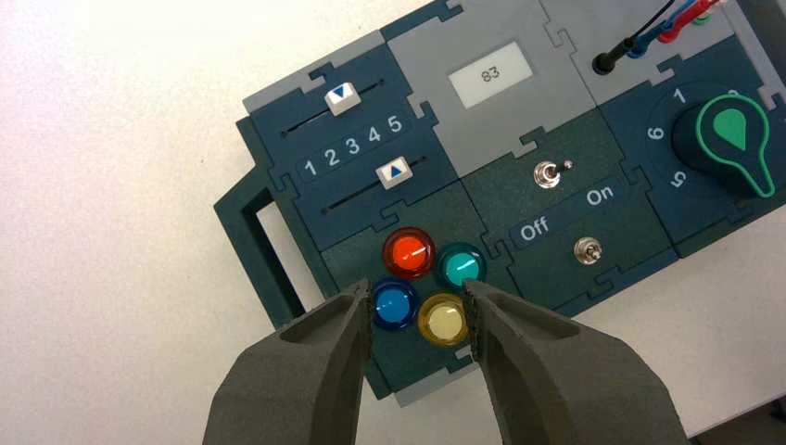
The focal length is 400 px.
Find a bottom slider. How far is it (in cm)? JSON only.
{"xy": [393, 172], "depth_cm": 24.7}
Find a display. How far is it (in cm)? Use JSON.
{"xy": [490, 75], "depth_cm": 25.6}
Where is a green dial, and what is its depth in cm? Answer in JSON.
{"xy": [732, 139], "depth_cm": 23.1}
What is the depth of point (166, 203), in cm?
34.7
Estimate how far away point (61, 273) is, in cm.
34.7
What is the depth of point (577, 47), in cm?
25.5
